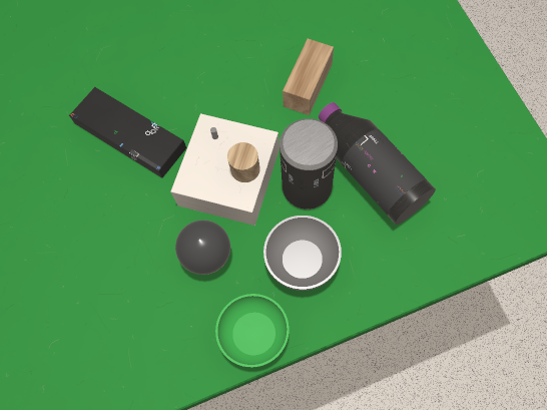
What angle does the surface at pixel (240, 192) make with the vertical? 90 degrees.
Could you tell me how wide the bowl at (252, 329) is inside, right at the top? 8 cm.
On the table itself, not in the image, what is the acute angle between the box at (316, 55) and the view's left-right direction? 68 degrees.
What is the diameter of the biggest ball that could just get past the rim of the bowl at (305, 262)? 9 cm.
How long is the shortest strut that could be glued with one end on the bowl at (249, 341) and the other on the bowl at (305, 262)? 2 cm.
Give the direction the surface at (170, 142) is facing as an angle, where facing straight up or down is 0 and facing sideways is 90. 0 degrees.
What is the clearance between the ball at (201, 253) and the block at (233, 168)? 2 cm.
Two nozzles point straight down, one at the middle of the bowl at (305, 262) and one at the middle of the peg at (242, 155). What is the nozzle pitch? 13 cm.
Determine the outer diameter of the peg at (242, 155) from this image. 4 cm.
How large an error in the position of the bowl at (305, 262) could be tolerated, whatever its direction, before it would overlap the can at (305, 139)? 2 cm.
